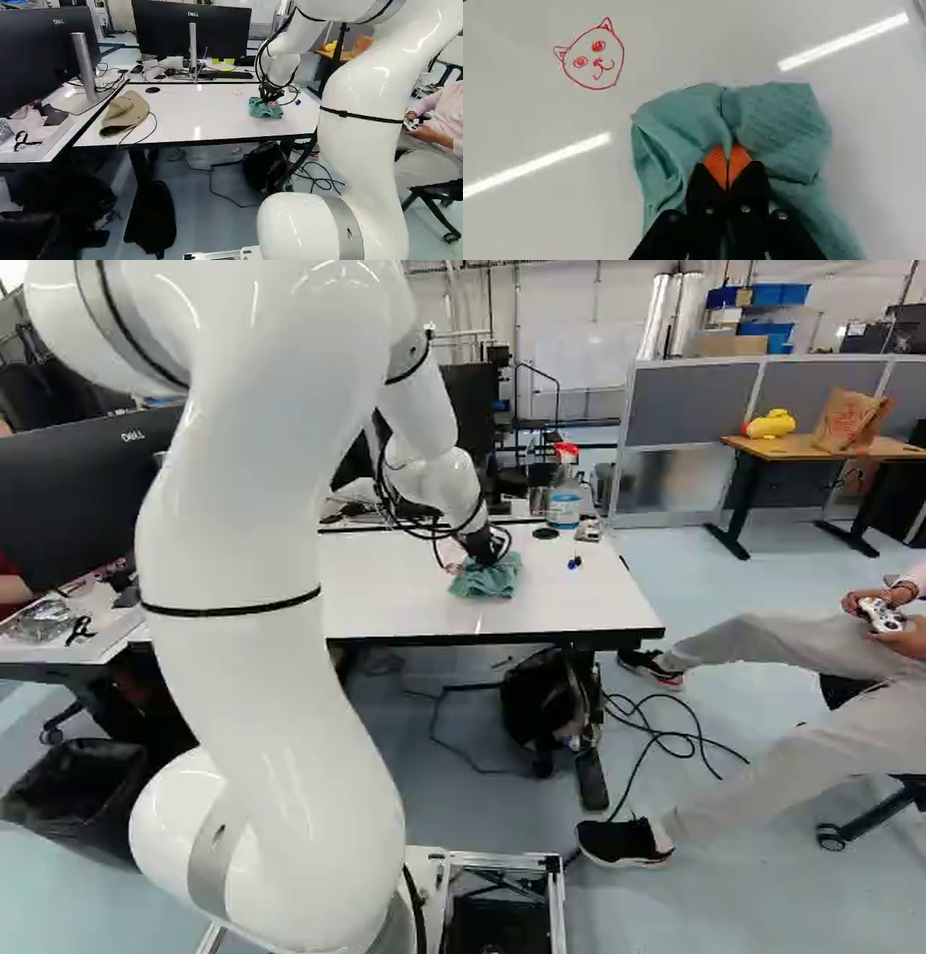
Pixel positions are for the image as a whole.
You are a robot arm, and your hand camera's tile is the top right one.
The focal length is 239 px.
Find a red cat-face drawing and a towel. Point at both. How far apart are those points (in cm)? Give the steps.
Red cat-face drawing: at (594, 54), depth ≈ 27.4 cm
Towel: at (782, 127), depth ≈ 17.3 cm
Offset in the image plane ≈ 20.9 cm
Depth offset = 27.4 − 17.3 = 10.1 cm
Total distance = √(offset in the image plane² + depth offset²) = √(20.9² + 10.1²) = 23.2 cm
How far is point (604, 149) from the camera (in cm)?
24.1
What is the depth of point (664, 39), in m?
0.266
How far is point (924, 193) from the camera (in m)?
0.194
